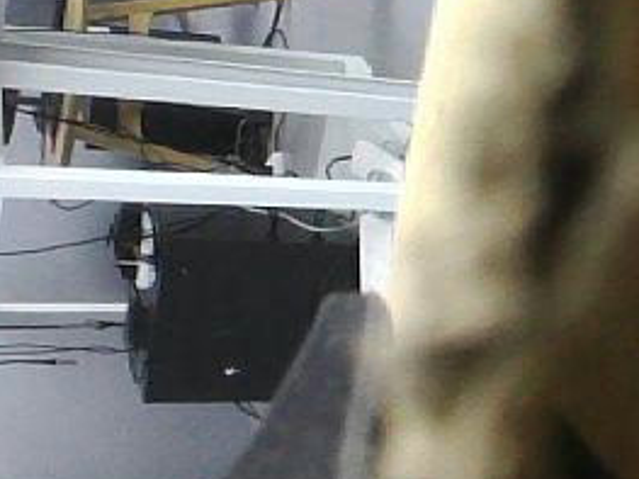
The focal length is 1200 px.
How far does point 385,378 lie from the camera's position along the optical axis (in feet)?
0.33

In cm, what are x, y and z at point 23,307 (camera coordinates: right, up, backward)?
(-63.3, -13.9, -268.6)

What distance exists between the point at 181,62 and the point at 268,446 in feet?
6.83

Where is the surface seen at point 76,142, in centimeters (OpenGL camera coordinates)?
(-67.9, 27.5, -341.6)

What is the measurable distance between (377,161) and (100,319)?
705mm

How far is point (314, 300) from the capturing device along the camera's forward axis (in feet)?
8.37

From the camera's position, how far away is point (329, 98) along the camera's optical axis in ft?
7.10

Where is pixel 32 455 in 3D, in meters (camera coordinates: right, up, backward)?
(-0.600, -0.446, -2.690)

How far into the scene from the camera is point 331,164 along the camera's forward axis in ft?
9.34

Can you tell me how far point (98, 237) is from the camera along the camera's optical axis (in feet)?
8.85

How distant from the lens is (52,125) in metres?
3.39

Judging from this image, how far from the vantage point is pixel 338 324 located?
110mm

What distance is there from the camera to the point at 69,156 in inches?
133.62

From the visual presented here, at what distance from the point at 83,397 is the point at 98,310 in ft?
0.75

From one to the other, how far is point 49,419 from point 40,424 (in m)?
0.03

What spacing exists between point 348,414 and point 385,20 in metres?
2.85

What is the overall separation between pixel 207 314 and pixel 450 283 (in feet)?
7.78

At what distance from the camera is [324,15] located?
3268 millimetres
